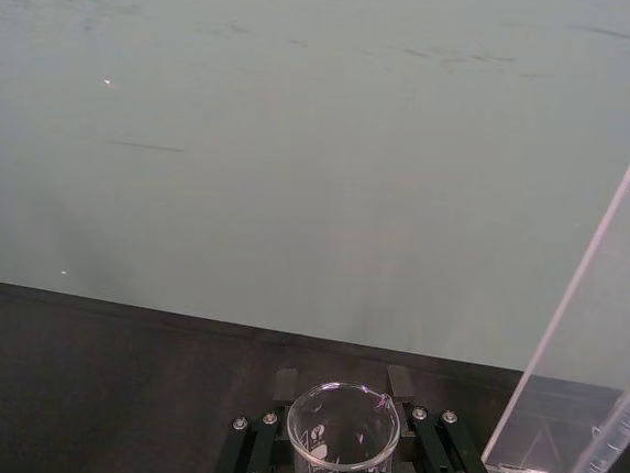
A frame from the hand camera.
depth excess of the surface at (335, 17) over the surface at (540, 418) - 12 in
depth excess of the surface at (81, 279) over the surface at (398, 86) - 10 in
depth to the surface at (282, 90) - 23 in
the surface at (398, 86) → the surface at (335, 17) length - 4 in
depth of the surface at (375, 173) - 24 in
the surface at (81, 279) → the surface at (540, 418) length - 32 in
range to the surface at (607, 131) - 21 in
point-to-point distance the surface at (282, 90)–the surface at (375, 173) - 7 in
